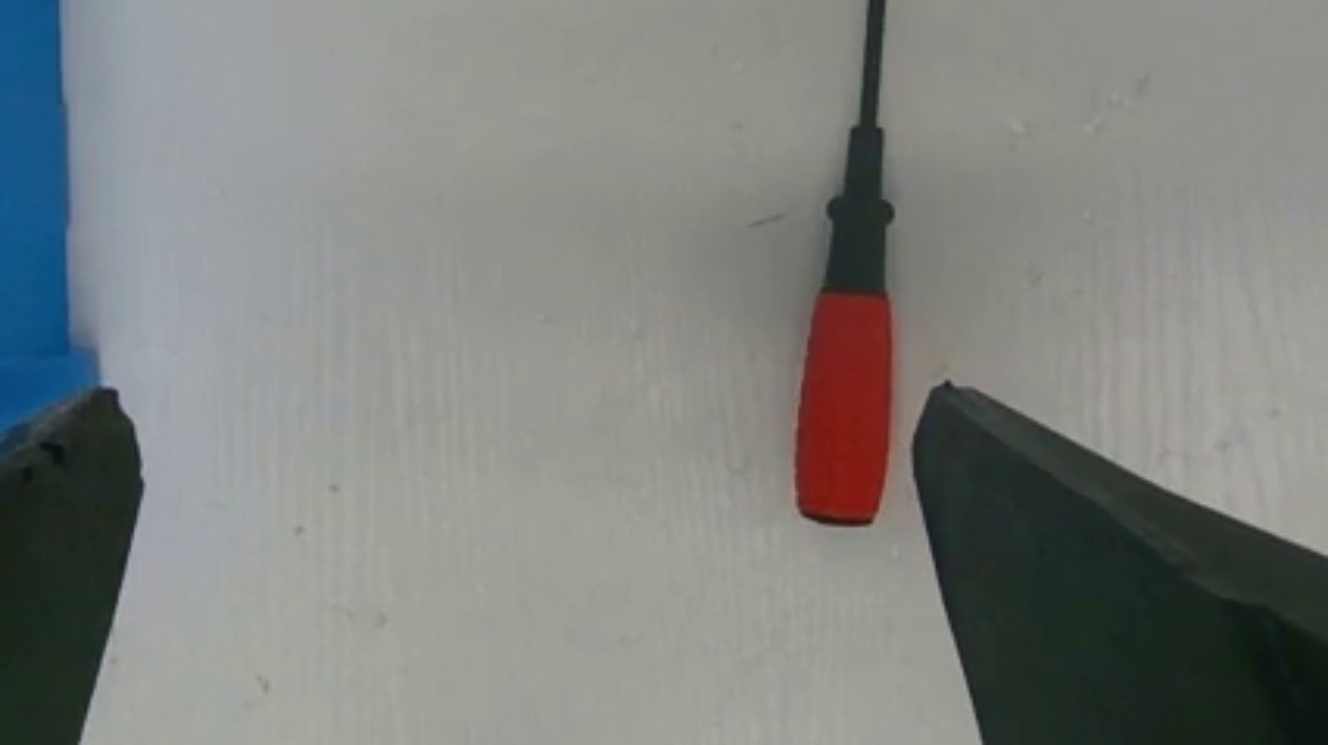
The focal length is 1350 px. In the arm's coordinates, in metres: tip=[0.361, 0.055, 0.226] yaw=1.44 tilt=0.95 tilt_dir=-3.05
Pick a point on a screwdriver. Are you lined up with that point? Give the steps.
Screwdriver: at (846, 338)
Spot straight below the gripper: (773, 337)
Offset right in the picture ≈ 0.019 m
Offset up in the picture ≈ 0.000 m
Picture right, in the arm's axes = (cos(yaw), sin(yaw)) = (cos(1.44), sin(1.44)) = (0.130, 0.991)
Picture up, in the arm's axes = (-sin(yaw), cos(yaw)) = (-0.991, 0.130)
Move = offset right × picture right + offset up × picture up = 0.019 × (0.130, 0.991) + 0.000 × (-0.991, 0.130) = (0.002, 0.019) m
Target = tip + move = (0.361, 0.055) + (0.002, 0.019) = (0.363, 0.074) m
Length of the move = √(0.002² + 0.019²) = 0.019 m
Lined up (within 0.02 m)? 0.019 < 0.02, so yes
